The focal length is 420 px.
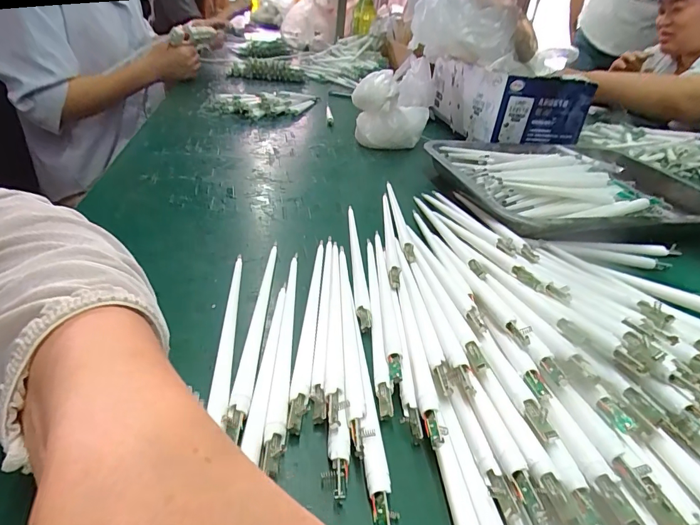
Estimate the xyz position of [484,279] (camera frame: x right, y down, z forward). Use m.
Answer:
(0.108, 0.013, 0.339)

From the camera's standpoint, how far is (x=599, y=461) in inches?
7.72

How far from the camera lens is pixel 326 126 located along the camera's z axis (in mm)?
742

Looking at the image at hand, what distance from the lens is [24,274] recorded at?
0.179m

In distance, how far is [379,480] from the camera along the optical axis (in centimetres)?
20.6

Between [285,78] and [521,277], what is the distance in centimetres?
98.6

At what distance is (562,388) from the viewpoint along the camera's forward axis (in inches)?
9.03

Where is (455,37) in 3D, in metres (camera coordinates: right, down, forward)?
(0.172, -0.368, 0.692)

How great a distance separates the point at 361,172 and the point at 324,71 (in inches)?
26.14

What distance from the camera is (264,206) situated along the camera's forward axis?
0.459m

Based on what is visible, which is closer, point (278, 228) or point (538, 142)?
point (278, 228)

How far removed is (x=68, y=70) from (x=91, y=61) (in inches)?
6.93

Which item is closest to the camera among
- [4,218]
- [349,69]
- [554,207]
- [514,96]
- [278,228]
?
[4,218]

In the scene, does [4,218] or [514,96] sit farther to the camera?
[514,96]

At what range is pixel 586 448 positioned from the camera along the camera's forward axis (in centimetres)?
20.2

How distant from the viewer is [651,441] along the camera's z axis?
22.1 centimetres

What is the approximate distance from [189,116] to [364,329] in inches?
24.93

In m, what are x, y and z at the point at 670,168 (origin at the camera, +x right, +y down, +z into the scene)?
(0.559, -0.165, 0.737)

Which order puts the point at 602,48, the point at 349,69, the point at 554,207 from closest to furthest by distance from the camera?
the point at 554,207, the point at 349,69, the point at 602,48

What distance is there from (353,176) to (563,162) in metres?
0.261

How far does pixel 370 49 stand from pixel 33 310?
4.079ft

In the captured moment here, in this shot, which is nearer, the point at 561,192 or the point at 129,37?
the point at 561,192

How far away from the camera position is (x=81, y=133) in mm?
904
